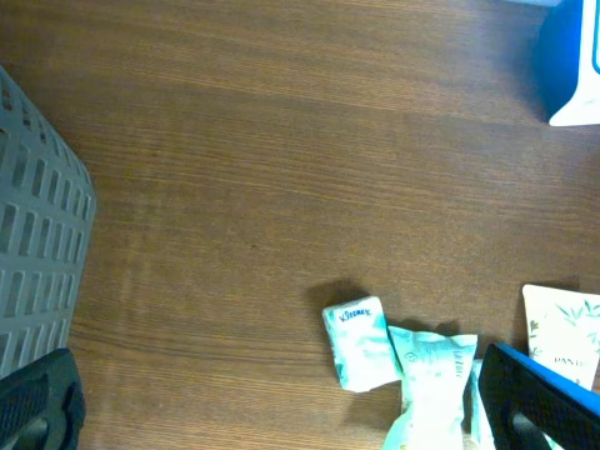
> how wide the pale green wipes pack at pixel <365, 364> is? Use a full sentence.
The pale green wipes pack at pixel <365, 364> has a width of 4.8 centimetres.
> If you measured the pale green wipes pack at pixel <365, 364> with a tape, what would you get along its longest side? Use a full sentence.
The true length of the pale green wipes pack at pixel <365, 364>, not its pixel size, is 7.7 centimetres.
